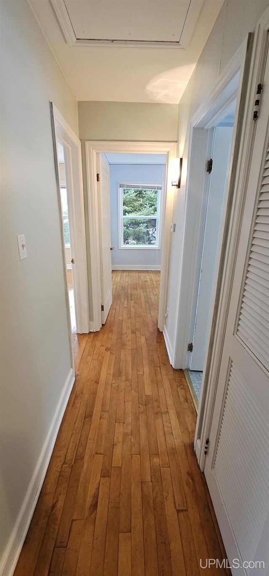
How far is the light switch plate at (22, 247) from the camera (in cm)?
107.0
